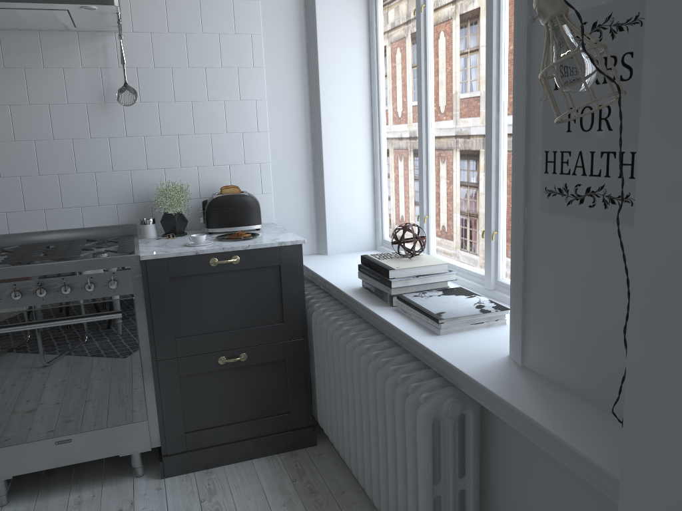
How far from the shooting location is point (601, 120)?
129 centimetres

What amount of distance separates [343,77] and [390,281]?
1.43 meters

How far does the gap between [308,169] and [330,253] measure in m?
0.49

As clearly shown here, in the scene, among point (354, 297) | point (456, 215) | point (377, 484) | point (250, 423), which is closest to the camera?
point (377, 484)

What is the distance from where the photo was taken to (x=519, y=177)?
1579mm

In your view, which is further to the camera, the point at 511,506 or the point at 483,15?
the point at 483,15

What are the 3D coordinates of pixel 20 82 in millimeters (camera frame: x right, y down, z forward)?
(-1504, -810, 2770)

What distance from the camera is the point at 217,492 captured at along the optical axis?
255 cm

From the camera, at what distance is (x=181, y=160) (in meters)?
3.07

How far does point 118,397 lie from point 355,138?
1792mm

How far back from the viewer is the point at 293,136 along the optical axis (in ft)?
10.6

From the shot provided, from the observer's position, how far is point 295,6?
10.3 ft

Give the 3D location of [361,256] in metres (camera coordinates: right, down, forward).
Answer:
(0.09, 0.00, 2.56)

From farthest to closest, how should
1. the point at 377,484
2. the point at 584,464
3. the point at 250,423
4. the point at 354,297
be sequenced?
the point at 250,423
the point at 354,297
the point at 377,484
the point at 584,464

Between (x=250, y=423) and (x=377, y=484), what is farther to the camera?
(x=250, y=423)

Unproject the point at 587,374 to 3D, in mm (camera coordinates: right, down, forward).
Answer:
(592, 287, 1417)

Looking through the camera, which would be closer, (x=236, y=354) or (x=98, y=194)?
(x=236, y=354)

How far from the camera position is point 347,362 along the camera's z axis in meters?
2.35

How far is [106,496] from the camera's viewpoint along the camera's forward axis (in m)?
2.56

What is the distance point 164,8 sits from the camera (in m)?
2.92

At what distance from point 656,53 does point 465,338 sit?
1198 mm

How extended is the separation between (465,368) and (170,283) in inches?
56.2

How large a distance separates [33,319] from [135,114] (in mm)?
1139
